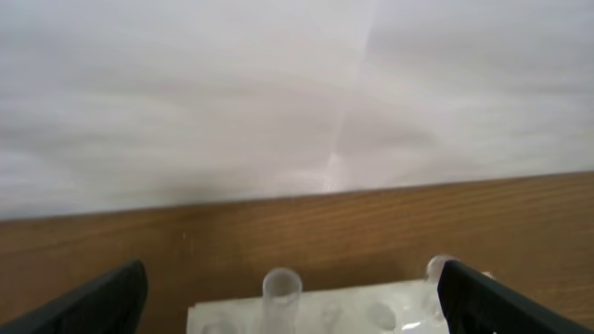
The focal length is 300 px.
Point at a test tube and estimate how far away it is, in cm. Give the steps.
Pixel: (281, 314)
Opposite edges: (262, 300), (297, 301)
Size in the image = sqrt((297 - 262)^2 + (301 - 300)^2) = 35 px
Physical size: about 1.9 cm
Distance from the camera = focal length * physical size / size in the image = 300 * 1.9 / 35 = 16.3 cm
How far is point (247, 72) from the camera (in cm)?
23.2
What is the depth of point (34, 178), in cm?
26.3
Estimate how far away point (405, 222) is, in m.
0.33
